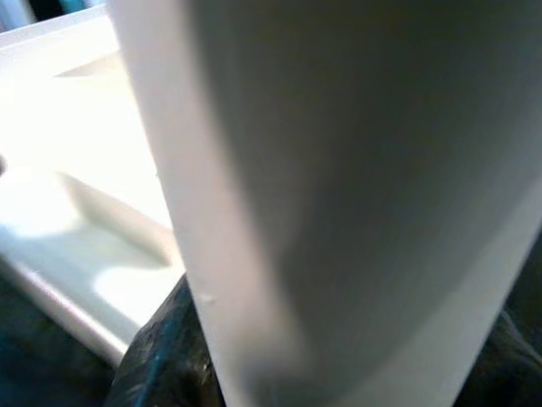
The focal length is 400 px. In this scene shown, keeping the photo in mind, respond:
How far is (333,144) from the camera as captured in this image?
4.9cm

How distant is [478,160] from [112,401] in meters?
0.059

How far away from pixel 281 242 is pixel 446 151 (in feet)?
0.081

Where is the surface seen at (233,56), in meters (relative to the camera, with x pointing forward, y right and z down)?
(0.049, -0.005, -0.018)

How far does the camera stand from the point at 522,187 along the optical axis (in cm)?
5.3

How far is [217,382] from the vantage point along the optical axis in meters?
0.062

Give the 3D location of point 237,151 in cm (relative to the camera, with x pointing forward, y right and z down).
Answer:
(5.3, -0.4, -0.7)

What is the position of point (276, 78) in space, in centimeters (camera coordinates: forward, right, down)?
(4.8, 0.1, -1.5)

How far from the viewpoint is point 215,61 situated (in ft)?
0.164

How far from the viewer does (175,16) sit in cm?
5.0

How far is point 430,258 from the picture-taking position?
55 mm

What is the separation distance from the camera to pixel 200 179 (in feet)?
0.192

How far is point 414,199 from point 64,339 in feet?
0.576

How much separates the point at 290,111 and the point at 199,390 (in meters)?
0.042

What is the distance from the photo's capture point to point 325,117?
0.048m

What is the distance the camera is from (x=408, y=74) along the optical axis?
4.5 centimetres
